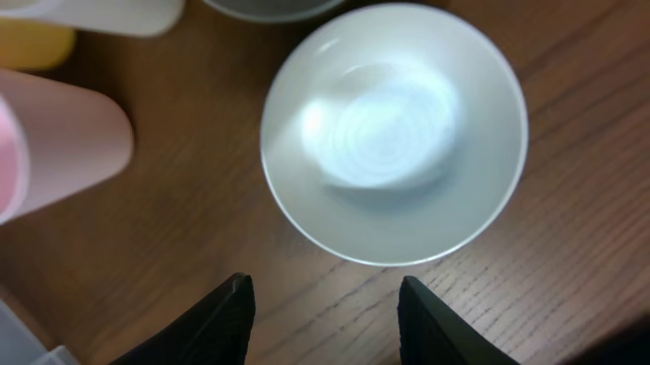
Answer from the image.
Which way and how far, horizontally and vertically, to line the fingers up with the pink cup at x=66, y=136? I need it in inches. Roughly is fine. left: 5 inches; up: 1 inch
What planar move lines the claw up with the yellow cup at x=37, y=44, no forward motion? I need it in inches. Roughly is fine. left: 6 inches; up: 3 inches
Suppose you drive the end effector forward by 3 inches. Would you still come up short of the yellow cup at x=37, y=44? yep
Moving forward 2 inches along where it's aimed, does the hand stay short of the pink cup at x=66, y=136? yep
